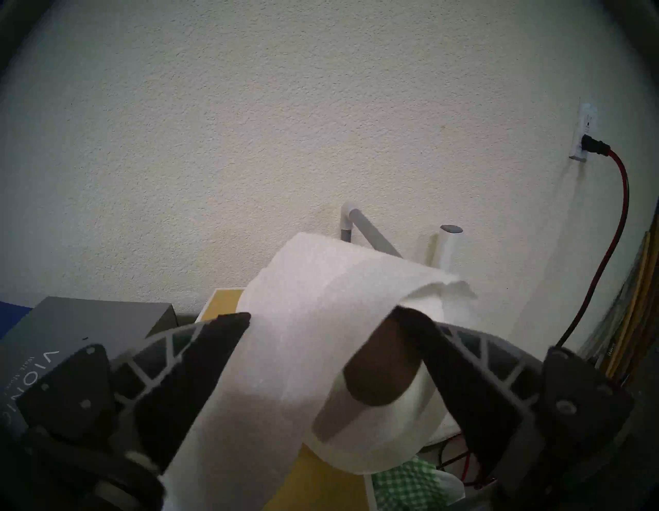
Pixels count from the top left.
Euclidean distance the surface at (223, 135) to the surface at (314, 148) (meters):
0.102
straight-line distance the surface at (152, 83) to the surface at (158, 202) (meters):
0.131
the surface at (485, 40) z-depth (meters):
0.258
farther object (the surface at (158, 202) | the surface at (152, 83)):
surface at (158, 202)
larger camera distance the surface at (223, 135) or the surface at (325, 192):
surface at (325, 192)
